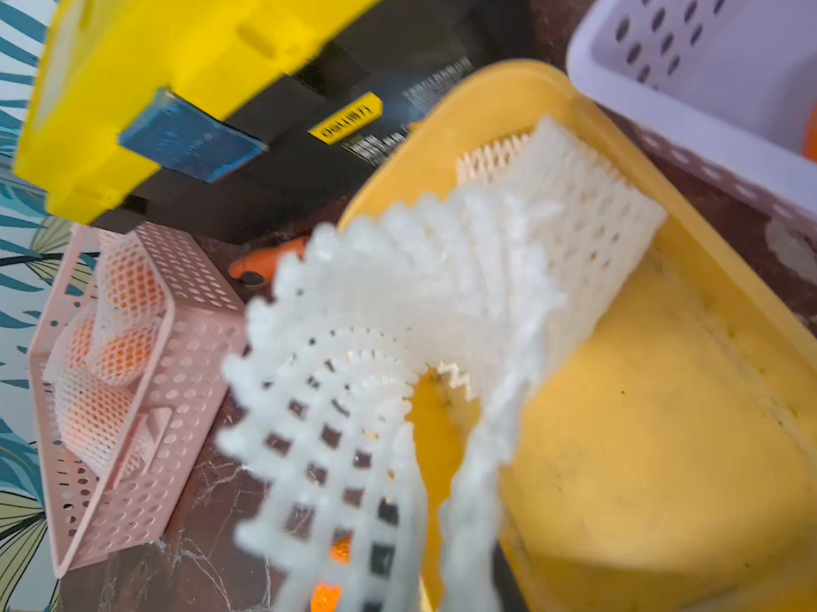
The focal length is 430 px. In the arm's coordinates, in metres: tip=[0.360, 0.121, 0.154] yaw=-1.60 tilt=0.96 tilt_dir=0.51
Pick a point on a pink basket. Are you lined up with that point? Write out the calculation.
Pink basket: at (106, 516)
Going straight down, the gripper lands at: (605, 480)
Offset right in the picture ≈ -0.403 m
Offset up in the picture ≈ -0.048 m
Picture right, in the arm's axes = (cos(yaw), sin(yaw)) = (cos(-1.60), sin(-1.60)) = (-0.029, -1.000)
Picture up, in the arm's axes = (-sin(yaw), cos(yaw)) = (1.000, -0.029)
Move = offset right × picture right + offset up × picture up = -0.403 × (-0.029, -1.000) + (-0.048) × (1.000, -0.029) = (-0.036, 0.404) m
New position = tip + move = (0.360, 0.121) + (-0.036, 0.404) = (0.324, 0.525) m
Distance to move = √((-0.036)² + 0.404²) = 0.406 m
Lined up (within 0.02 m)? 0.406 ≥ 0.02, so no
